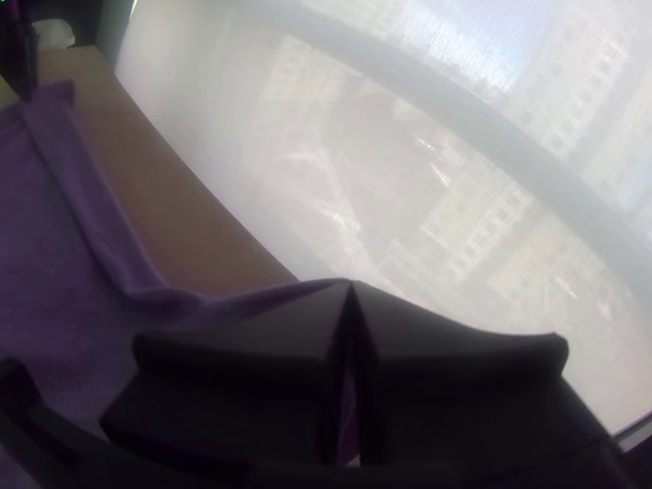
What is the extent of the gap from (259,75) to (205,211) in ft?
1.214

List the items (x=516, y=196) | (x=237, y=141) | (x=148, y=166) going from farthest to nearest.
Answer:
(x=237, y=141), (x=516, y=196), (x=148, y=166)

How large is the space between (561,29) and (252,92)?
20.88 inches

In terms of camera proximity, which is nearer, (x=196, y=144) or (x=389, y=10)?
(x=389, y=10)

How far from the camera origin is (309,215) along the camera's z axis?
0.539 meters

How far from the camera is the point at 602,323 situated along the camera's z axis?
1.000 feet

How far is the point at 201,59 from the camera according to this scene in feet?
1.872

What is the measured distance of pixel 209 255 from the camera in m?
0.242

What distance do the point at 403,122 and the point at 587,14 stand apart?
1.046 ft

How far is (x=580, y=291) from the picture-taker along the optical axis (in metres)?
0.319

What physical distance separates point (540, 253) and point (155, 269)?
432mm

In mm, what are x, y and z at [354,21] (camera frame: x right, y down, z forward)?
(37, -337, 383)

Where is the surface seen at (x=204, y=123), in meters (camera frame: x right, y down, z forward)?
(-0.277, -0.260, 0.619)

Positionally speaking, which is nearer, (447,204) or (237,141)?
(447,204)

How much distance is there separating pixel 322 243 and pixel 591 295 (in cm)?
44.1

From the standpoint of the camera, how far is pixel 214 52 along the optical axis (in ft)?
1.795

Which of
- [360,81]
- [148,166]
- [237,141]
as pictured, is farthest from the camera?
[237,141]

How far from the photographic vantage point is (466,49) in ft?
1.035

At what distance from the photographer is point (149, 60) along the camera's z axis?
0.672 meters

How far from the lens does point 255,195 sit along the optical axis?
595 millimetres

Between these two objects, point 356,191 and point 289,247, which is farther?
point 289,247

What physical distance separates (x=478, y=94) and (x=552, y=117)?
0.340 ft

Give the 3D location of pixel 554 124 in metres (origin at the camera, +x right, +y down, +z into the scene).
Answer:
(0.280, -0.141, 0.285)
